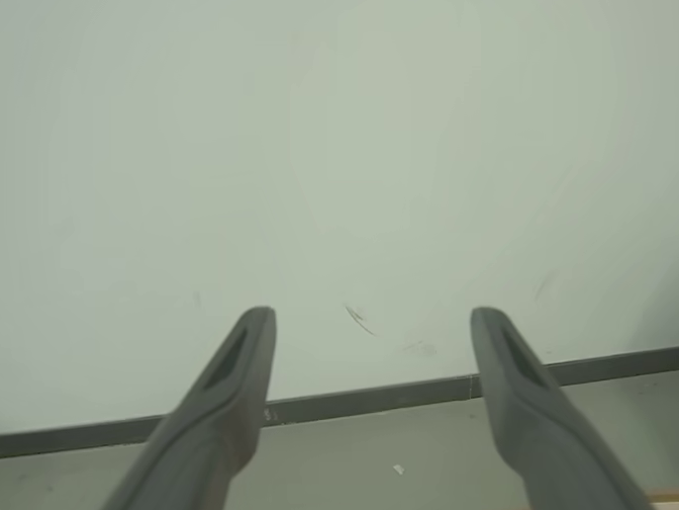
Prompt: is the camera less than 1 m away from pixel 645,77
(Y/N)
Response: Y

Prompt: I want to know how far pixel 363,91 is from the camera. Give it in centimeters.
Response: About 51.5 cm from the camera.

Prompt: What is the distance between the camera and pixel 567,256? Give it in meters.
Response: Its depth is about 0.615 m.

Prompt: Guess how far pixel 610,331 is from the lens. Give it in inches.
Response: Roughly 26.7 in.

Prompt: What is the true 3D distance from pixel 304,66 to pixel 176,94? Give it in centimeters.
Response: Around 13.4 cm, point to point.

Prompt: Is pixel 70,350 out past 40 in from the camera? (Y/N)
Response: N

